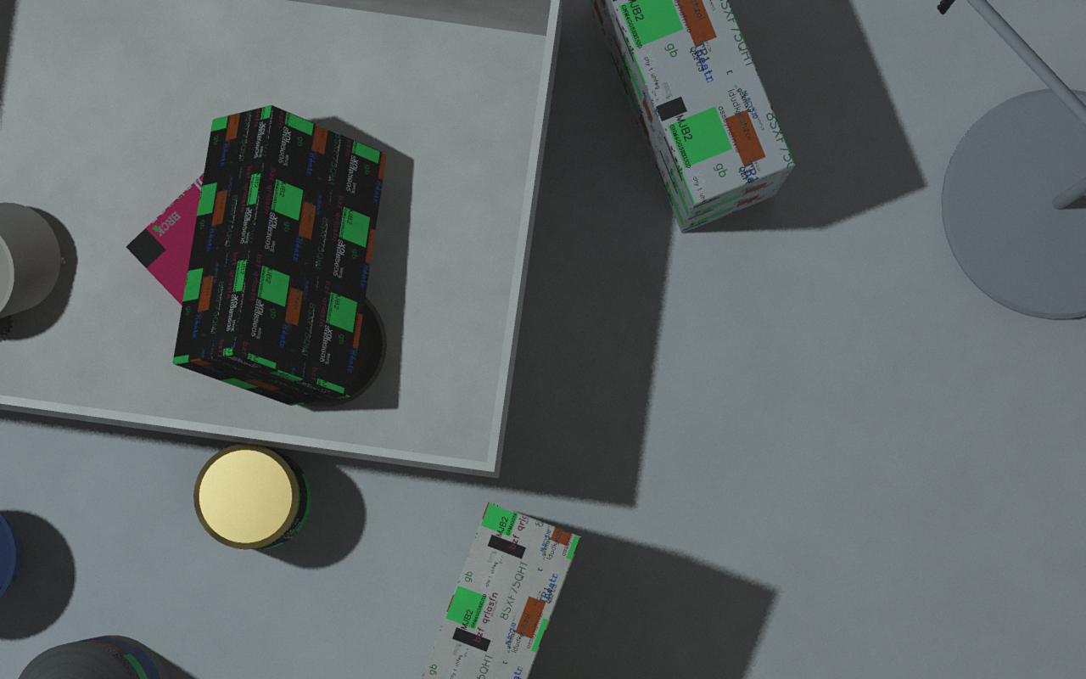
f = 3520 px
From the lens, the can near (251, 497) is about 7 ft away.
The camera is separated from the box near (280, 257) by 7 ft.
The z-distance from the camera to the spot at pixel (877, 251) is 8 ft.
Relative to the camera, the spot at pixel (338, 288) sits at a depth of 7 ft.
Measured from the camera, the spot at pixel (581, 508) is 8 ft away.
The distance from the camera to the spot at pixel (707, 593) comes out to 8 ft.
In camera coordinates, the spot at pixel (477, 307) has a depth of 8 ft.
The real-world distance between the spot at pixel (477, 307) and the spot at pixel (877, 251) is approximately 1 ft.
